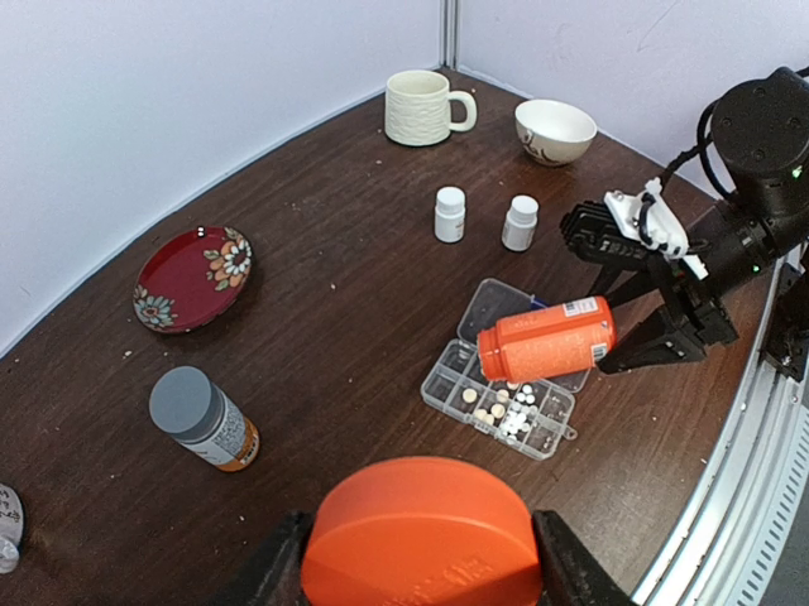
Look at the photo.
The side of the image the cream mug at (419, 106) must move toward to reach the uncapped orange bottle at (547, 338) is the right.
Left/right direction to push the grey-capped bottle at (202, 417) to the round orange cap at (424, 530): right.
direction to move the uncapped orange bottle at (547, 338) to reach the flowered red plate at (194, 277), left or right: left
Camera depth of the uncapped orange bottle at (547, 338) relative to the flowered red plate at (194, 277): closer.
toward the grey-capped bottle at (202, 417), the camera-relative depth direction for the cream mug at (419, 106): closer
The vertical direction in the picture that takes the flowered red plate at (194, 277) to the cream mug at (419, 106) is up.
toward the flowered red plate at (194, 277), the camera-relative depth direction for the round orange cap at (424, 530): farther
